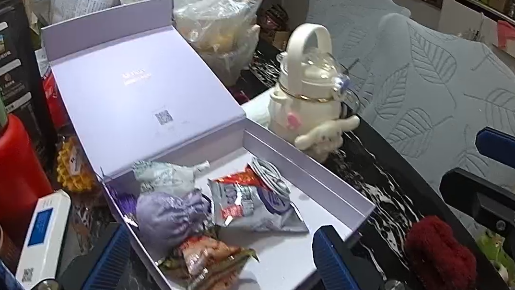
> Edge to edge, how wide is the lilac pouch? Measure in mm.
49 millimetres.
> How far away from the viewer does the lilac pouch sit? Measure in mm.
270 millimetres.
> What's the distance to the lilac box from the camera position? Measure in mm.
390 millimetres.
